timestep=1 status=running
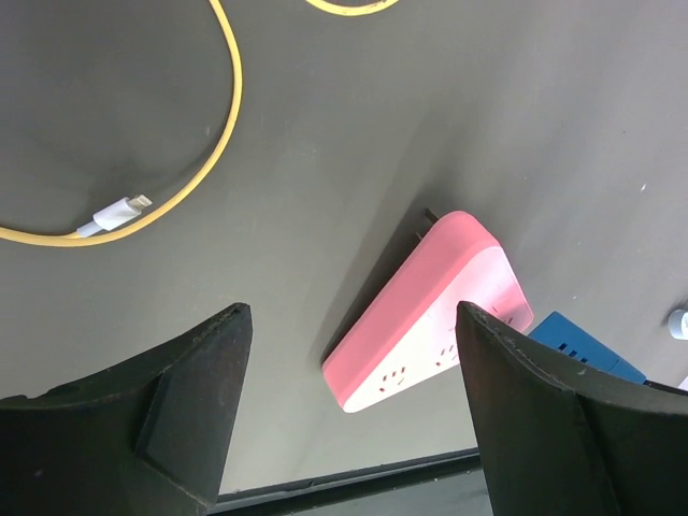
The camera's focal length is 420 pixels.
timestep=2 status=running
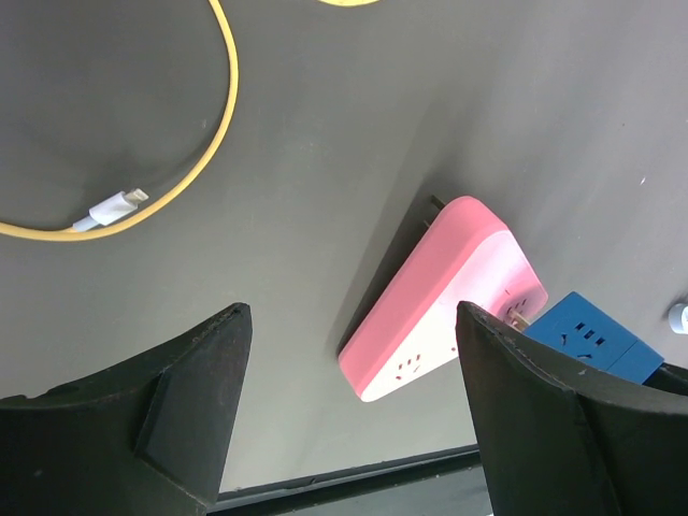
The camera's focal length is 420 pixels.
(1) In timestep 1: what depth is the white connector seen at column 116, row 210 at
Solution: 15.8 centimeters
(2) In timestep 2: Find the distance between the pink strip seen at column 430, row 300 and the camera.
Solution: 21.5 centimeters
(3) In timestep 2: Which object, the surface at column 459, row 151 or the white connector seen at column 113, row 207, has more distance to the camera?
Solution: the surface at column 459, row 151
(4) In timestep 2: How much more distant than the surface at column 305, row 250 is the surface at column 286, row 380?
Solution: 4.3 centimeters
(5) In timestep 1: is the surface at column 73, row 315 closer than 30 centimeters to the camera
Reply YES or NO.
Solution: YES
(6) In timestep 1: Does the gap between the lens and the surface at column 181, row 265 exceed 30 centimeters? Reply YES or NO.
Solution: NO
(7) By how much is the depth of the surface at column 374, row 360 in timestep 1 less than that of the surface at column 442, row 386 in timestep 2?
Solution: 11.5 centimeters
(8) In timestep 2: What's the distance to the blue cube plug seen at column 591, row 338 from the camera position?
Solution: 23.2 centimeters
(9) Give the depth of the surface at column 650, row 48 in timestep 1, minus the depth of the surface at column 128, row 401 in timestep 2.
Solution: 18.7 centimeters
